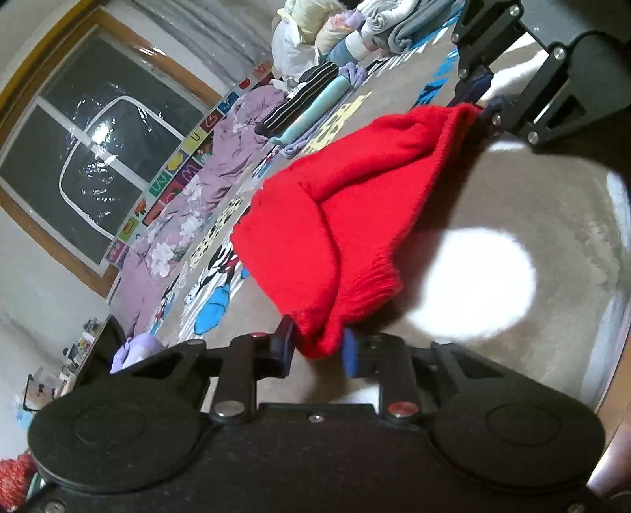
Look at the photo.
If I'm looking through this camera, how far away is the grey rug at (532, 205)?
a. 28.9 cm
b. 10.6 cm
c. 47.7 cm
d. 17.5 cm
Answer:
b
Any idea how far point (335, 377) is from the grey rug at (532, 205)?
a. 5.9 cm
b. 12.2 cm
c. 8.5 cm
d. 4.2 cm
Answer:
b
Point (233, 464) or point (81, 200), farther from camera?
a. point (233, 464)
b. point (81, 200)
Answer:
b
